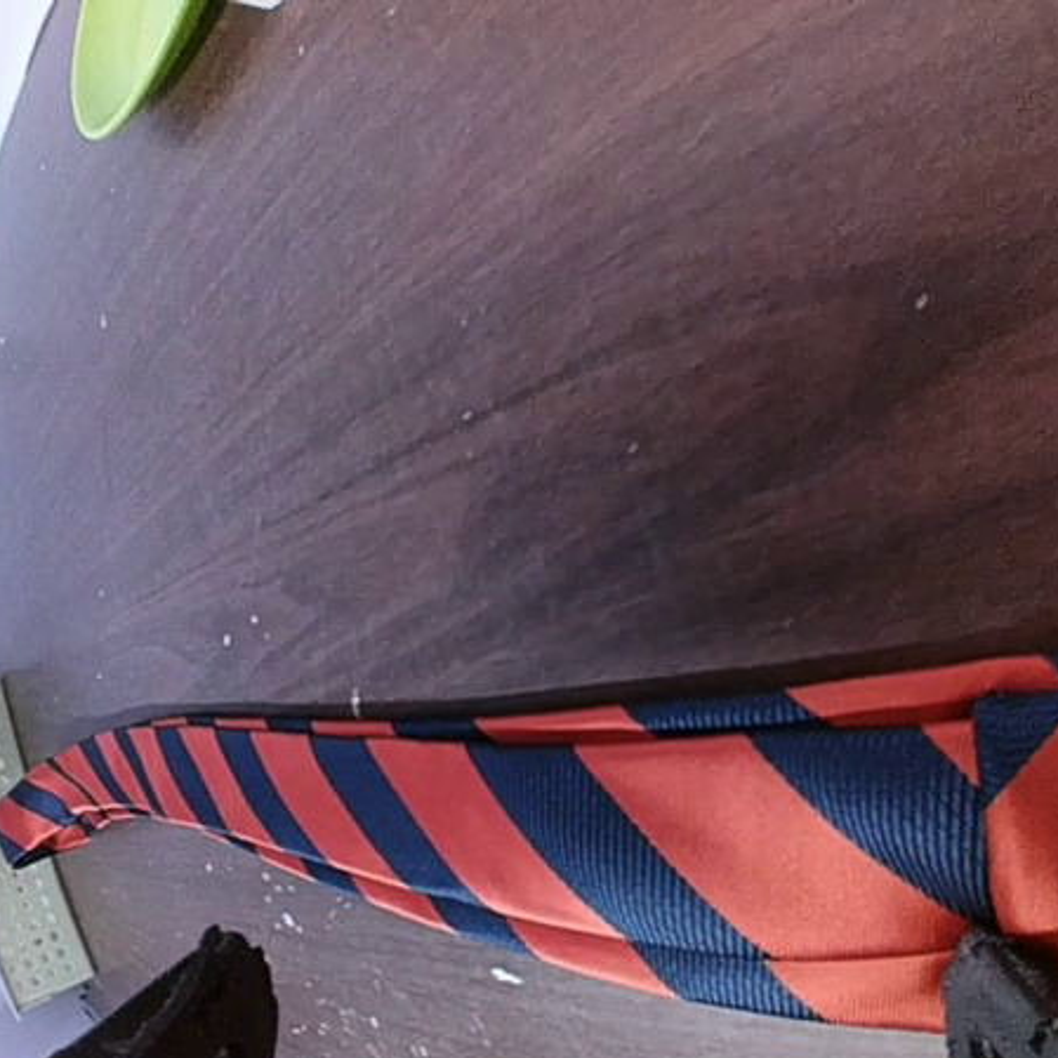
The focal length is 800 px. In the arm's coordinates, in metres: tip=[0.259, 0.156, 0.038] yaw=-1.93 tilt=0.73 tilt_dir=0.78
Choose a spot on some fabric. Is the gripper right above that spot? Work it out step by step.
Fabric: pixel (788, 854)
Where the gripper would land: (697, 917)
Offset right in the picture ~ 0.013 m
Offset up in the picture ~ 0.013 m
Picture right, in the arm's axes = (cos(yaw), sin(yaw)) = (cos(-1.93), sin(-1.93)) = (-0.352, -0.936)
Picture up, in the arm's axes = (-sin(yaw), cos(yaw)) = (0.936, -0.352)
Move = offset right * picture right + offset up * picture up = 0.013 * (-0.352, -0.936) + 0.013 * (0.936, -0.352) = (0.008, -0.017) m
Target = tip + move = (0.259, 0.156) + (0.008, -0.017) = (0.267, 0.139) m
Length of the move = sqrt(0.008**2 + (-0.017)**2) = 0.019 m
Lined up (within 0.02 m)? 0.019 < 0.02, so yes
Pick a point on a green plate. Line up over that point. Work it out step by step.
Green plate: pixel (128, 45)
Where the gripper would land: (697, 917)
Offset right in the picture ~ -0.239 m
Offset up in the picture ~ 0.236 m
Picture right, in the arm's axes = (cos(yaw), sin(yaw)) = (cos(-1.93), sin(-1.93)) = (-0.352, -0.936)
Picture up, in the arm's axes = (-sin(yaw), cos(yaw)) = (0.936, -0.352)
Move = offset right * picture right + offset up * picture up = -0.239 * (-0.352, -0.936) + 0.236 * (0.936, -0.352) = (0.305, 0.141) m
Target = tip + move = (0.259, 0.156) + (0.305, 0.141) = (0.564, 0.297) m
Length of the move = sqrt(0.305**2 + 0.141**2) = 0.336 m
Lined up already (within 0.02 m)? 0.336 >= 0.02, so no
